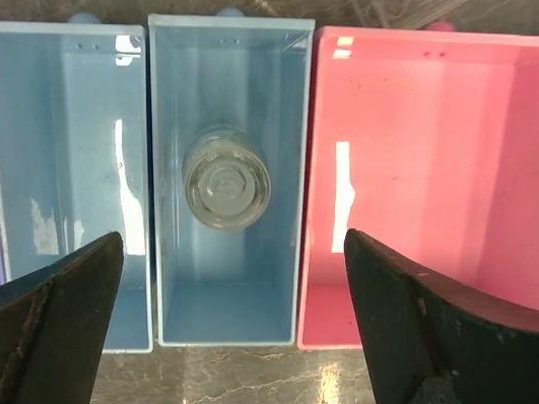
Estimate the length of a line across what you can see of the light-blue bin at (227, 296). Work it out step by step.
True size: about 16.6 cm
Edge pixels: (231, 16), (231, 344)
Apparent size = 344 - 16 = 328 px
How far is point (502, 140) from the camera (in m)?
0.264
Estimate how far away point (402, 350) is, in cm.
9.8
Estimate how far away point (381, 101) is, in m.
0.257
